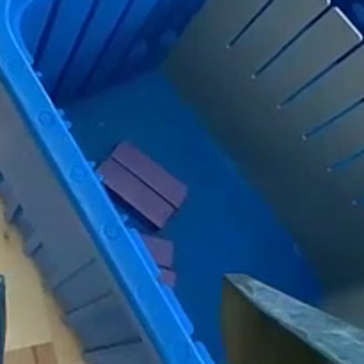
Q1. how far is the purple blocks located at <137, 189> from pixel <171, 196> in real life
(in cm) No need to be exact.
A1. 3cm

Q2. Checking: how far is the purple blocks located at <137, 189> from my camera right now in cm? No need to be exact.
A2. 51cm

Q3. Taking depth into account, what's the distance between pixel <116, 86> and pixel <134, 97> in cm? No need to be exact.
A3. 2cm

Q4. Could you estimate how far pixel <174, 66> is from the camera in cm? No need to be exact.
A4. 56cm

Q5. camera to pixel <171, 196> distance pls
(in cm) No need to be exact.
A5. 52cm

